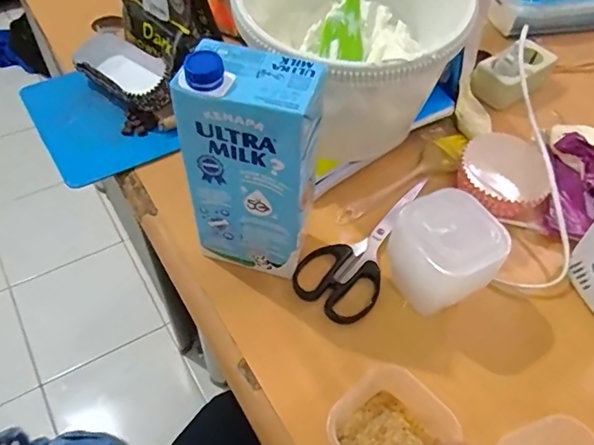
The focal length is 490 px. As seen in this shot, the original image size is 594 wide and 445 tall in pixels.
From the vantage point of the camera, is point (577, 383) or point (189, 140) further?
point (577, 383)

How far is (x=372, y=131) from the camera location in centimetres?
46.7

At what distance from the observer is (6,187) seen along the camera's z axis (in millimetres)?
1414

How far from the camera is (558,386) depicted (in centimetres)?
41.0

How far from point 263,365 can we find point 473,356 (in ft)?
0.596

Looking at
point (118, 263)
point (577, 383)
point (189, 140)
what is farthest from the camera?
point (118, 263)

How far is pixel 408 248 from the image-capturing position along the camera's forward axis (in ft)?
1.343

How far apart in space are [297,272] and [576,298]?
262mm

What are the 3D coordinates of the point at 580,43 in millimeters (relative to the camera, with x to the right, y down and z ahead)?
(411, -259, 718)

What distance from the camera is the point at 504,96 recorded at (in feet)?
2.017

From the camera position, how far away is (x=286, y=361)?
41.7 cm

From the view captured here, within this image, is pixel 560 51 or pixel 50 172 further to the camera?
pixel 50 172

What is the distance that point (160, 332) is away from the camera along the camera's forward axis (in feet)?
3.917

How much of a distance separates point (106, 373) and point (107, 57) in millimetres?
793

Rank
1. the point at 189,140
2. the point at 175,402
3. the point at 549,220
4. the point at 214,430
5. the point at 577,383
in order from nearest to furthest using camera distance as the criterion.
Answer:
the point at 189,140 < the point at 577,383 < the point at 549,220 < the point at 214,430 < the point at 175,402

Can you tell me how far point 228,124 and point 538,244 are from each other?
1.129ft

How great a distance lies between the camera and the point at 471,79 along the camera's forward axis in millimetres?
630

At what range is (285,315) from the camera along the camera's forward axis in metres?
0.441

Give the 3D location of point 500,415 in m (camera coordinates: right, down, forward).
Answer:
(0.165, 0.157, 0.398)

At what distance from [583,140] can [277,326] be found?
1.311ft

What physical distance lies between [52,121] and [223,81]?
423 mm

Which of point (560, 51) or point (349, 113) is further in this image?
point (560, 51)

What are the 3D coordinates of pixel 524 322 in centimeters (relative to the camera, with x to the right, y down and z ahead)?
(20.3, 9.0, 44.0)
